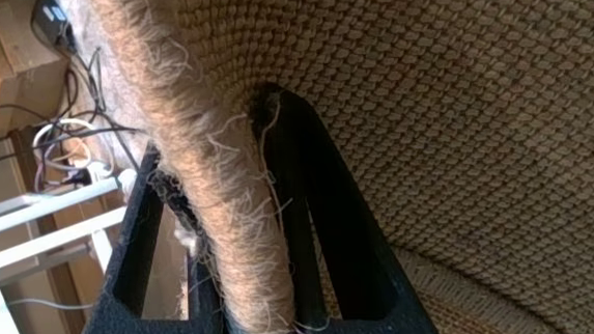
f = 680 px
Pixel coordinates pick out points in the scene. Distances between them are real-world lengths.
- dist the spot at pixel <47, 70> to the spot at pixel <102, 186>?
- Around 0.34 m
- Tell me the distance between the camera and the spot at pixel <102, 186>.
- Around 1.23 m
- What distance separates the spot at pixel <38, 58> from the spot at pixel <1, 73>?
- Around 0.09 m
- Does the spot at pixel <1, 73> lie beyond 0.7 m of the camera?
- Yes
- The spot at pixel <47, 70>: less than 2 m from camera?
- Yes
- Say the depth of the spot at pixel <38, 58>.
- Around 1.37 m
